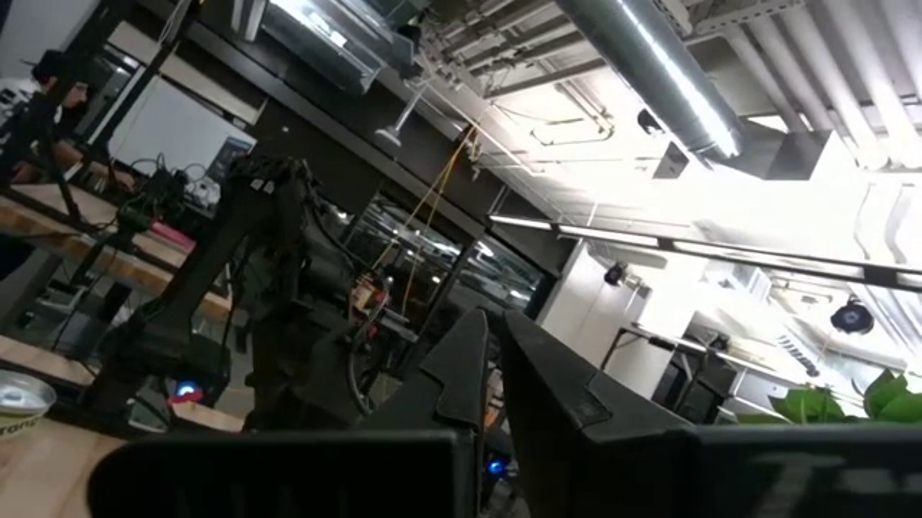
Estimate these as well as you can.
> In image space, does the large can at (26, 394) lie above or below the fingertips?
below
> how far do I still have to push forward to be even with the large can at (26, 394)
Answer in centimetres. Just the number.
19.3
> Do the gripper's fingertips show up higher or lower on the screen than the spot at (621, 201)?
lower
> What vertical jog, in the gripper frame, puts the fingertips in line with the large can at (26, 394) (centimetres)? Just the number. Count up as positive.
-16.2
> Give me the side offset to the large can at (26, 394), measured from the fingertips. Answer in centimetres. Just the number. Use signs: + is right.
-33.3
